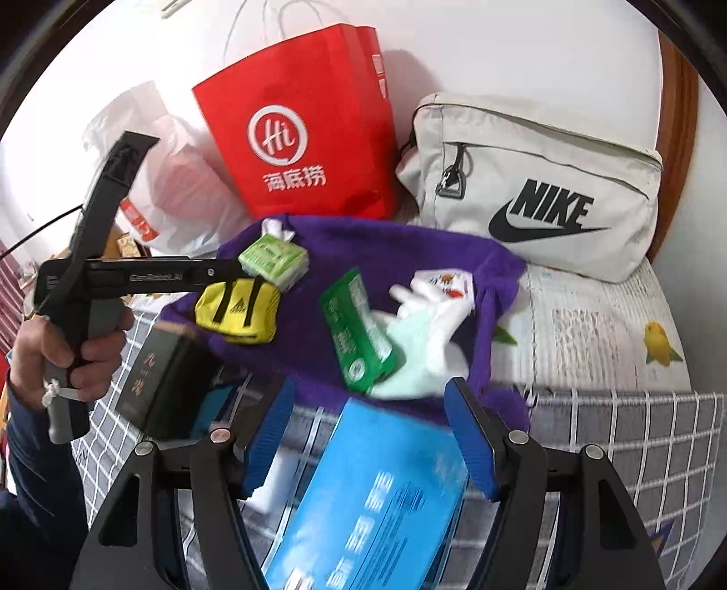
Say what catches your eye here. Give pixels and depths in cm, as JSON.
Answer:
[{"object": "dark green wipes pack", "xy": [359, 331], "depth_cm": 24.4}, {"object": "small white sachet", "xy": [448, 279], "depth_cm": 27.9}, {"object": "white glove", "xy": [427, 336], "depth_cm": 19.7}, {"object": "red Hi paper bag", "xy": [300, 132], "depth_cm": 27.2}, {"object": "purple towel", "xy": [400, 254], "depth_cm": 32.1}, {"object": "light green tissue pack", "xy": [273, 261], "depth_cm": 31.0}]

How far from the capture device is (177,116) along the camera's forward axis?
35.2 cm

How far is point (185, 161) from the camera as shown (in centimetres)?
32.0

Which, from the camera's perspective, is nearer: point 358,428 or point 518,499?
point 518,499

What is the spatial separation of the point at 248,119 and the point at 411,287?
28.9 cm

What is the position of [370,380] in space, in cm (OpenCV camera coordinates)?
(0.1, 5.7, 21.6)

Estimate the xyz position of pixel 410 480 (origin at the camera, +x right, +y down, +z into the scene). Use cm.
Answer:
(2.2, 9.4, 13.1)

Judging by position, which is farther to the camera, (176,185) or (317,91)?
(176,185)

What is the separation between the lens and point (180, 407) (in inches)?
8.54

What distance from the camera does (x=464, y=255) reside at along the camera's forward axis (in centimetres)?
28.4

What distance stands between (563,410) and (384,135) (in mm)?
353

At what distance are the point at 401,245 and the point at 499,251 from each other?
0.11 meters

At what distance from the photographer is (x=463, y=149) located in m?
0.25

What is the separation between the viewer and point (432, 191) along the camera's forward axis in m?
0.29

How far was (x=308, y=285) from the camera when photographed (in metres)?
0.32

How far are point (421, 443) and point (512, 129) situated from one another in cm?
29.7

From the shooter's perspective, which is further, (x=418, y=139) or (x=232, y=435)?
(x=418, y=139)

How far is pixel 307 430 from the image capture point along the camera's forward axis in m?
0.22
